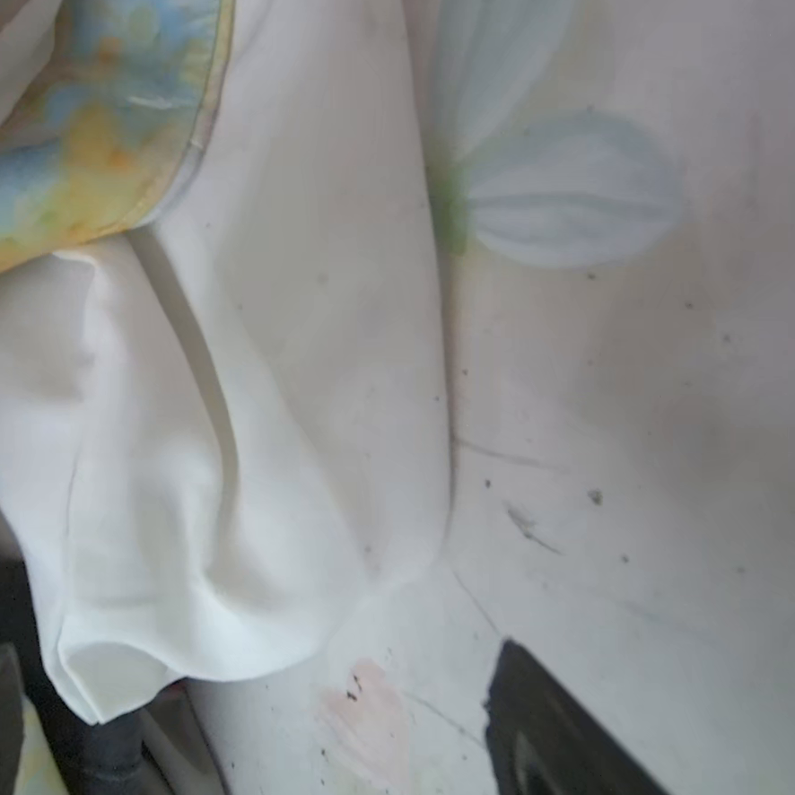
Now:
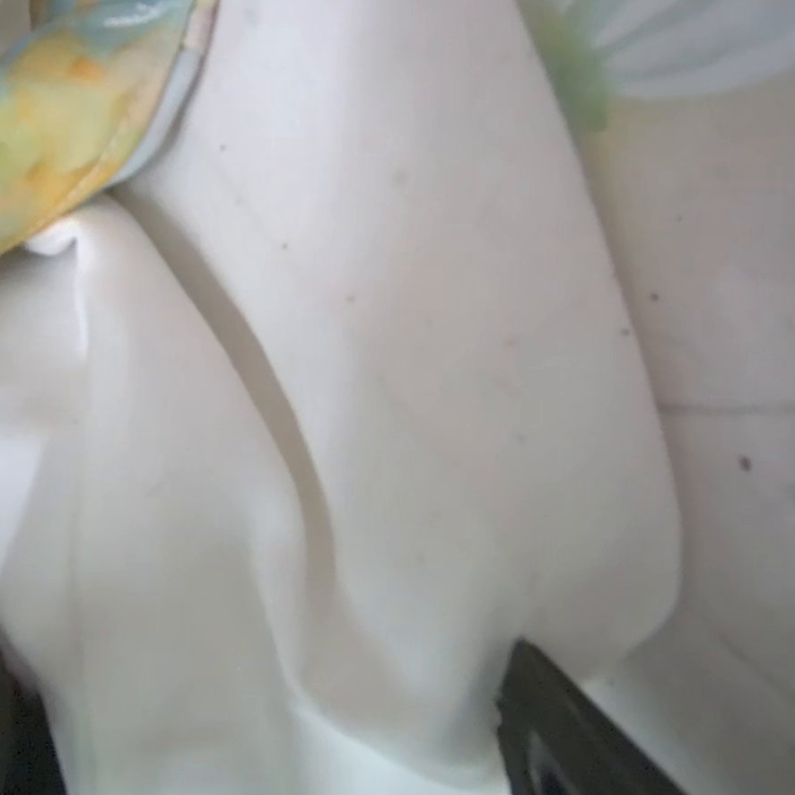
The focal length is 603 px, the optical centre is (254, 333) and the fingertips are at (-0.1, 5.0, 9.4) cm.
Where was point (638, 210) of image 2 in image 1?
[468, 317]
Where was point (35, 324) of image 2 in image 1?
[48, 313]
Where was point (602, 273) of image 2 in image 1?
[435, 360]
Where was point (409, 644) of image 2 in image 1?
[276, 561]
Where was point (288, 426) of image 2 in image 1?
[223, 421]
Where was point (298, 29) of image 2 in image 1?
[274, 157]
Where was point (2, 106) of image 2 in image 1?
[60, 187]
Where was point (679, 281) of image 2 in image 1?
[479, 368]
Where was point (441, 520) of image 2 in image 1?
[309, 495]
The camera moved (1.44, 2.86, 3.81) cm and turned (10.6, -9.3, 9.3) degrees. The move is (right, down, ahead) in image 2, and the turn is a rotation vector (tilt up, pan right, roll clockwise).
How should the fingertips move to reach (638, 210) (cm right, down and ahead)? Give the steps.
In image 1: (468, 317)
Lens distortion: small
Corrected for the turn = (468, 317) rotated by (-10.6, 9.3, -9.3) degrees = (591, 386)
Shift in y = 386 - 210 = 176 px
Pixels from centre = 386 - 333 = 53 px
Depth = (focal length × move down - pixels from centre × move ahead) / shift = (603 × 2.86 - 53 × 3.81) / 176 = (1724.58 - 201.93) / 176 = 1522.65 / 176 = 8.7 cm
Right of the camera = (x - centre x) × depth / focal length = (638 - 254) × 8.7 / 603 = 5.5 cm
Down from the camera = (y - centre y) × depth / focal length = (210 - 333) × 8.7 / 603 = -1.8 cm
Offset = (right, down, depth) - fingertips = (5.5, -1.8, 8.7) - (-0.1, 5.0, 9.4) = (5.6, -6.8, -0.7) cm
Between the fingers? no
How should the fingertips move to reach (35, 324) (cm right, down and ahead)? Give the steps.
In image 1: (48, 313)
Lens distortion: small
Corrected for the turn = (48, 313) rotated by (-10.6, 9.3, -9.3) degrees = (158, 449)
Shift in y = 449 - 324 = 125 px
Pixels from centre = 449 - 333 = 116 px
Depth = (focal length × move down - pixels from centre × move ahead) / shift = (603 × 2.86 - 116 × 3.81) / 125 = (1724.58 - 441.96) / 125 = 1282.62 / 125 = 10.3 cm
Right of the camera = (x - centre x) × depth / focal length = (35 - 254) × 10.3 / 603 = -3.7 cm
Down from the camera = (y - centre y) × depth / focal length = (324 - 333) × 10.3 / 603 = -0.2 cm
Offset = (right, down, depth) - fingertips = (-3.7, -0.2, 10.3) - (-0.1, 5.0, 9.4) = (-3.6, -5.2, 0.9) cm
Between the fingers? no
